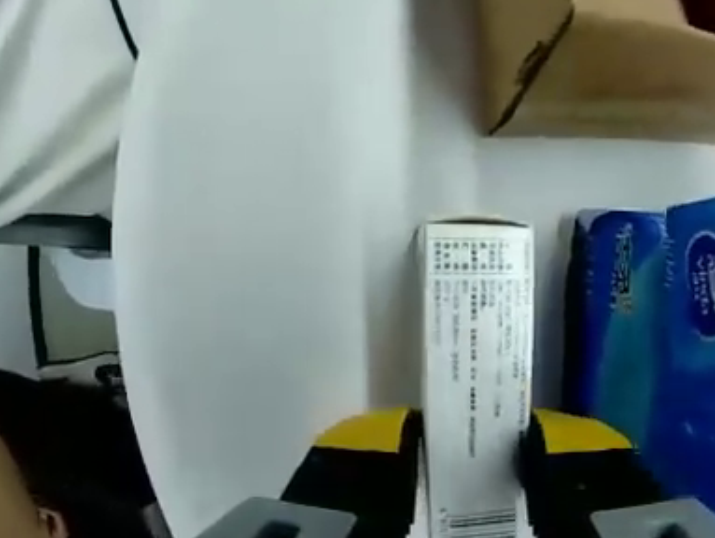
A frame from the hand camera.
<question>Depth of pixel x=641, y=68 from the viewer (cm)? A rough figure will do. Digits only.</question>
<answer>7</answer>
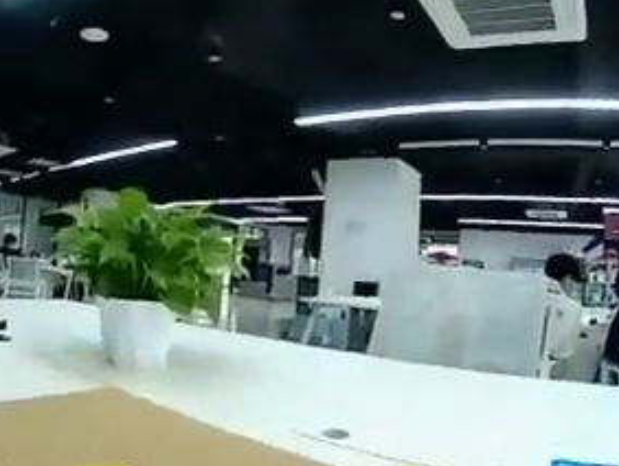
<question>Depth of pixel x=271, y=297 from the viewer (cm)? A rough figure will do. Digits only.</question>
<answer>527</answer>
